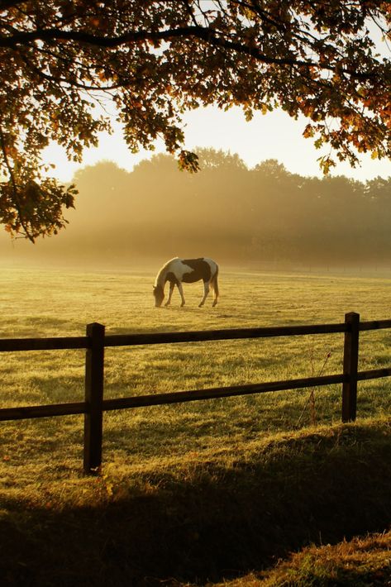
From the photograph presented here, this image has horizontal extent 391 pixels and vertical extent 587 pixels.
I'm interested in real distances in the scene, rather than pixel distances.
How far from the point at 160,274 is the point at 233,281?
55.6ft

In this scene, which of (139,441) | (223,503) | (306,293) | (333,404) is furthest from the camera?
(306,293)

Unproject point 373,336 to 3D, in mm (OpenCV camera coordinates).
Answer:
(5475, 1311, 15875)

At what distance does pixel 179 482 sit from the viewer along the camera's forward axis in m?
5.11

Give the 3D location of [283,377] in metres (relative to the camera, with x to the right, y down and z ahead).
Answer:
(1.79, 1.70, 10.45)

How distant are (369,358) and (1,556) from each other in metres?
10.2

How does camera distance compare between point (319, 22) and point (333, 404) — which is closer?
point (319, 22)

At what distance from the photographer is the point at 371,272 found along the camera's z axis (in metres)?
71.4

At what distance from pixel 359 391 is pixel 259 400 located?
1.99 meters

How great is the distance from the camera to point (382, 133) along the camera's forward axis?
7.98 meters

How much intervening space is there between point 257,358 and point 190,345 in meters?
2.47

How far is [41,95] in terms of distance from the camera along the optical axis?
24.2 ft

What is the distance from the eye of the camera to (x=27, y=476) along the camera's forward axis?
221 inches

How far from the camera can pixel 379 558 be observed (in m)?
4.06

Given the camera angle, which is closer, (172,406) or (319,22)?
(319,22)

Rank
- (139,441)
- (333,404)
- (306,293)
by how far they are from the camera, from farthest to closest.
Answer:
(306,293) > (333,404) > (139,441)

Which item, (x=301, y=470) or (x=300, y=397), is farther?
(x=300, y=397)

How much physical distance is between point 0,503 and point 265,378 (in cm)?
654

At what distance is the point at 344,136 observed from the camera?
26.8ft

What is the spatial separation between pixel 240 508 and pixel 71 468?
6.85 feet

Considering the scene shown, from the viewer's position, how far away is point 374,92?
24.7 feet

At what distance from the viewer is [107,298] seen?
26.5 metres

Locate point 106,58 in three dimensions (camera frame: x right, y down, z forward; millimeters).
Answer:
(-1285, -3385, 7418)
